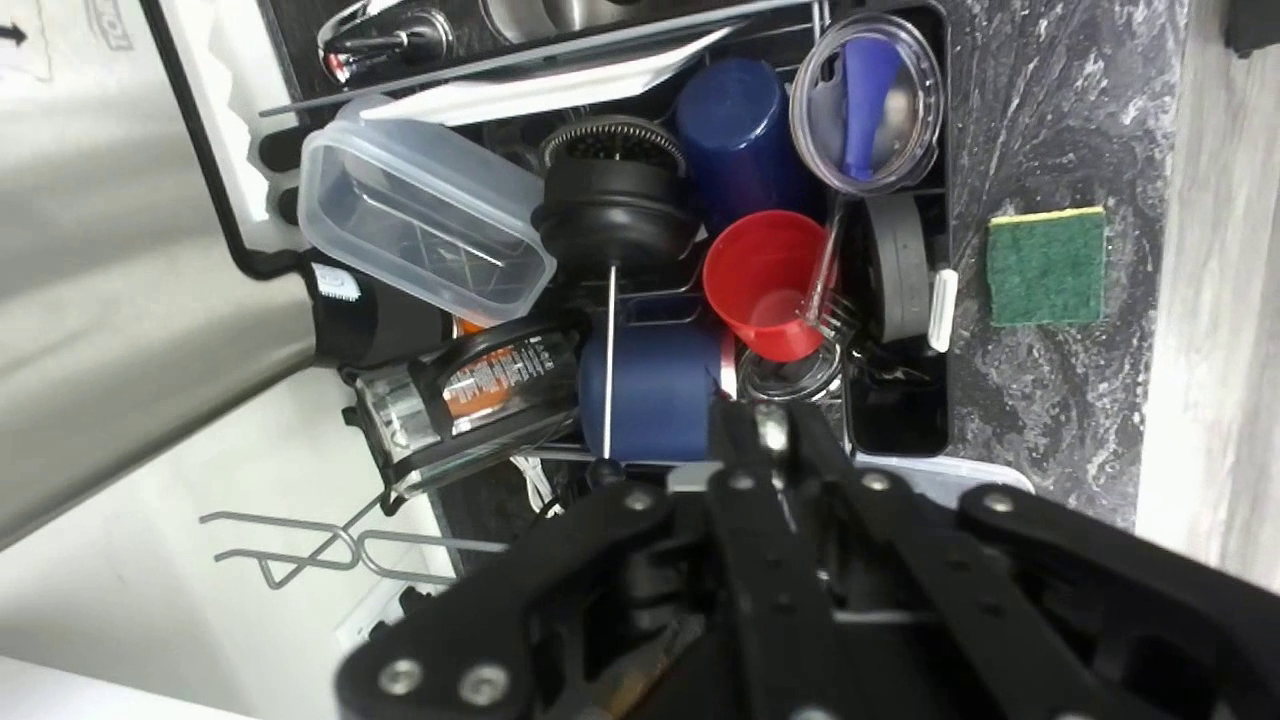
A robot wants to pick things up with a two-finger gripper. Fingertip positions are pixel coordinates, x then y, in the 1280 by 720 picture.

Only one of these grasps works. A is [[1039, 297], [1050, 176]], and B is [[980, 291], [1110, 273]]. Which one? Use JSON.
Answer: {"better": "B", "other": "finger_hits_object"}

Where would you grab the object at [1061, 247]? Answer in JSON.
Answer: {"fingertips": [[974, 274], [1115, 263]]}

